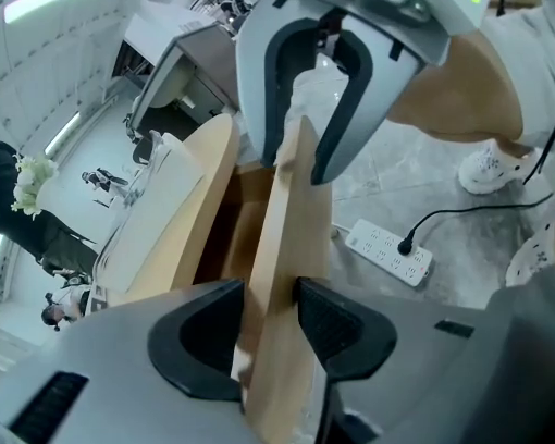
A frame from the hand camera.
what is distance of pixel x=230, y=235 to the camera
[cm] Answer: Its depth is about 23.6 cm.
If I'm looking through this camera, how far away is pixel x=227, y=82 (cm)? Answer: 59.9 cm, roughly.
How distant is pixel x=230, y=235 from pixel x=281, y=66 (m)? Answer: The distance is about 0.212 m.
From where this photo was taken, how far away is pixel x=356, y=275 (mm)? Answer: Depth: 431 mm.
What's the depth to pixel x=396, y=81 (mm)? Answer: 58 mm.
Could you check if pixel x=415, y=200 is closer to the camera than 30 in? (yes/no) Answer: yes
